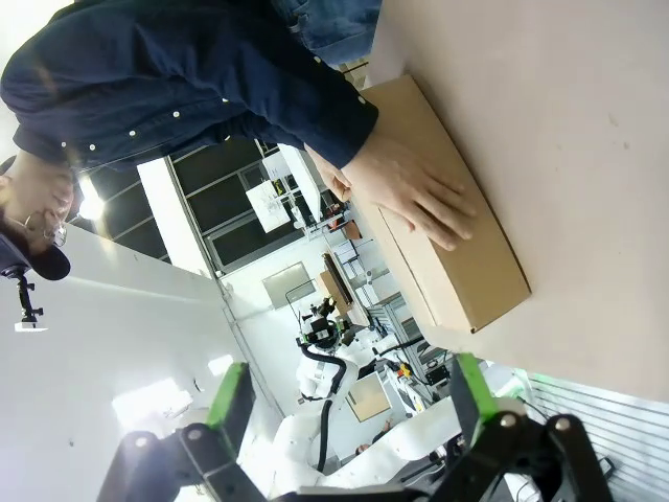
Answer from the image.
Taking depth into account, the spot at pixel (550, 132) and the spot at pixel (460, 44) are 0.14 m apart.
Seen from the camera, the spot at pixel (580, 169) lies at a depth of 0.29 m.
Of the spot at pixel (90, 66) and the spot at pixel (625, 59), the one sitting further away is the spot at pixel (90, 66).
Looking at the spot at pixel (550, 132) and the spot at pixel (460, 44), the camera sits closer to the spot at pixel (550, 132).
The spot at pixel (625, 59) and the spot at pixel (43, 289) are 3.02 m apart.
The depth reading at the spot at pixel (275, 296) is 6.00 m.
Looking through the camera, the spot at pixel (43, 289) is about 2.13 m away.
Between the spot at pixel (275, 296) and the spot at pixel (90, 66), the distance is 5.70 m.
